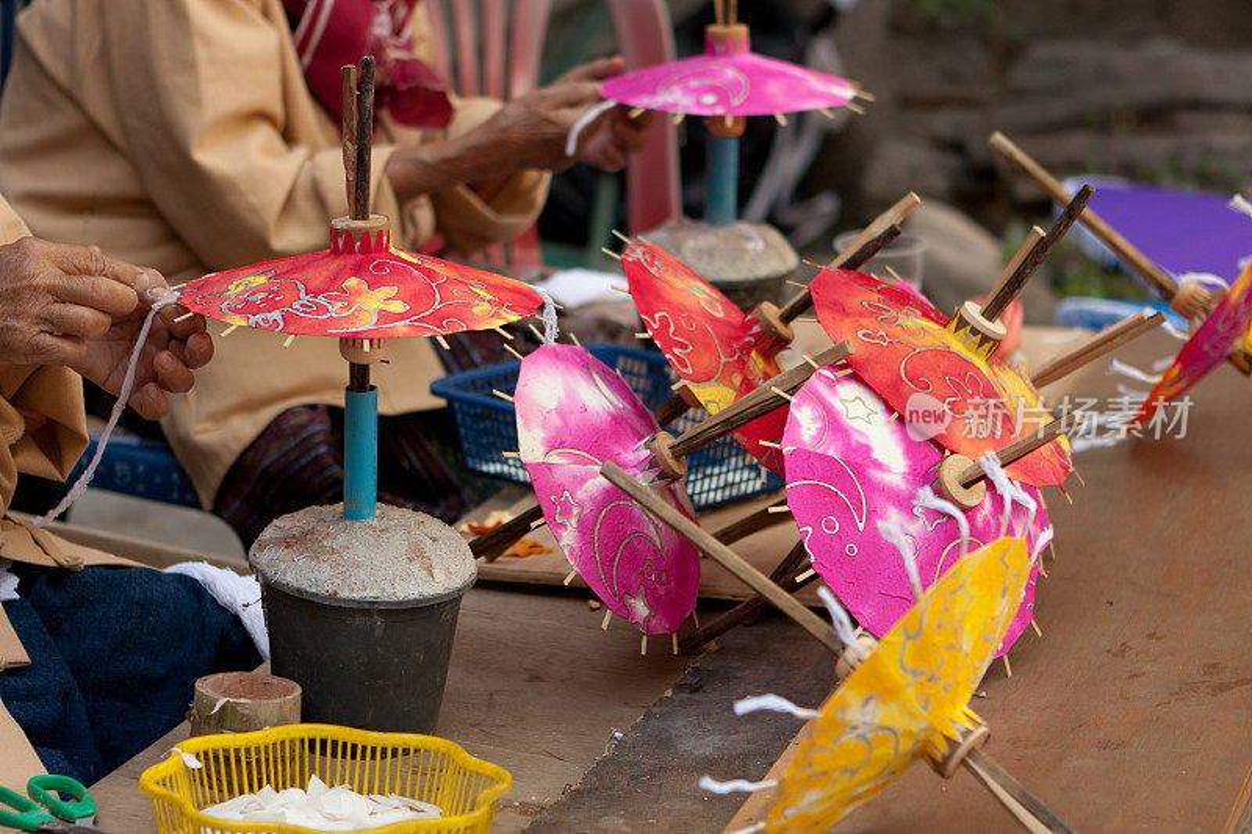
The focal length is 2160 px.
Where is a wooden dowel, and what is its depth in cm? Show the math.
Location: (722, 557)
Opposite edges: (603, 467), (841, 645)
Size in the image = √((841 − 603)² + (645 − 467)²) = 297 px
Physical size ≈ 17.0 cm
Depth = focal length × physical size / size in the image = 2160 × 17.0 / 297 = 123.6 cm
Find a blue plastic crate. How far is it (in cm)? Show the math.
Location: (643, 379)
Opposite edges: (431, 391), (781, 479)
Size in the image = √((781 − 431)² + (479 − 391)²) = 361 px
Physical size ≈ 30.4 cm
Depth = focal length × physical size / size in the image = 2160 × 30.4 / 361 = 181.9 cm
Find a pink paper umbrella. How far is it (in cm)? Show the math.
Location: (592, 504)
Opposite edges: (542, 348), (667, 632)
Size in the image = √((667 − 542)² + (632 − 348)²) = 310 px
Physical size ≈ 20.1 cm
Depth = focal length × physical size / size in the image = 2160 × 20.1 / 310 = 140.1 cm
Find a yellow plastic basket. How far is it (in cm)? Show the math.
Location: (330, 765)
Opposite edges: (140, 778), (512, 778)
Size in the image = 512 − 140 = 372 px
Physical size ≈ 22.2 cm
Depth = focal length × physical size / size in the image = 2160 × 22.2 / 372 = 128.9 cm
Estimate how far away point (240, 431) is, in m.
1.970
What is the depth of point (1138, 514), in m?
1.756
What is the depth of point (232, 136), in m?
1.942
